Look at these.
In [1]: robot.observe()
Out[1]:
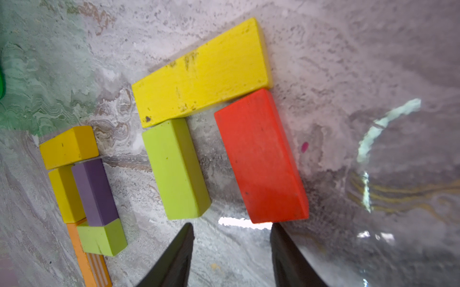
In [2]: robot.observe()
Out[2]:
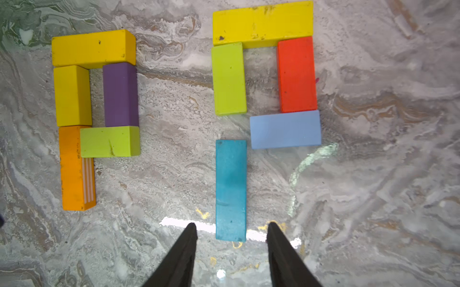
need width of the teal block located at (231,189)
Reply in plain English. The estimated width of the teal block located at (231,189) is 2.9 centimeters.
